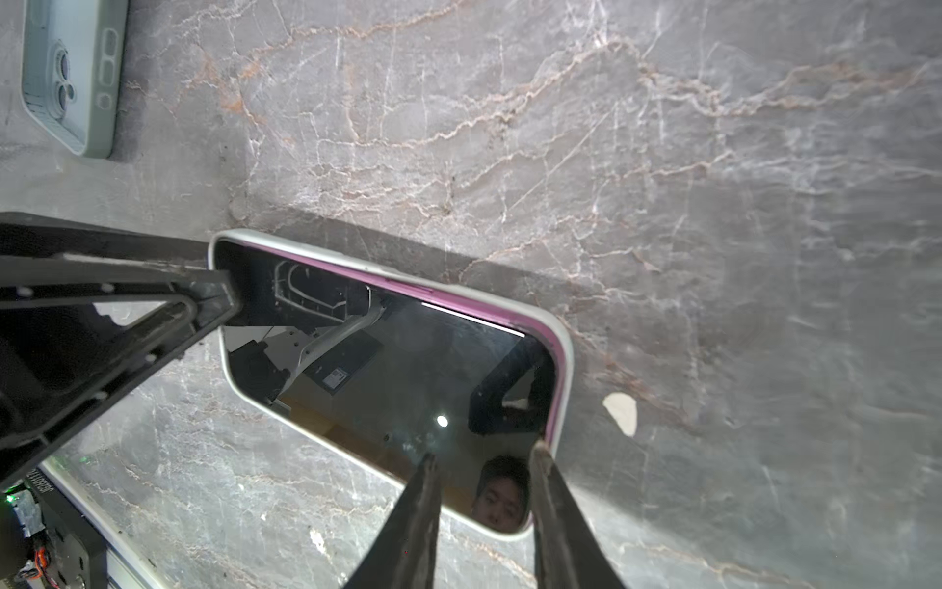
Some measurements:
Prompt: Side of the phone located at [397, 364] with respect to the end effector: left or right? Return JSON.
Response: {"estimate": "left"}

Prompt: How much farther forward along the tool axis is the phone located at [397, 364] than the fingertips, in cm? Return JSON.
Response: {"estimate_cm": 3.6}

